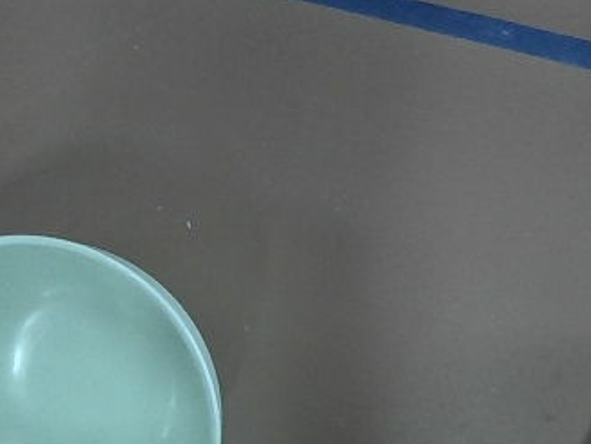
In camera coordinates, the spot at pixel (x=483, y=265) has a depth of 0.32 metres.
The straight-line distance between the spot at pixel (x=96, y=231) and the spot at pixel (x=526, y=53) is 0.18 metres.
distance from the spot at pixel (x=483, y=265) to the spot at pixel (x=19, y=153) is roughly 0.19 metres
The spot at pixel (x=490, y=337) sits 0.32 metres from the camera.
From where the picture was taken, the spot at pixel (x=406, y=352) is about 0.33 metres away.
The direct distance between the spot at pixel (x=194, y=111) and the spot at pixel (x=406, y=352) works out to 0.13 metres.
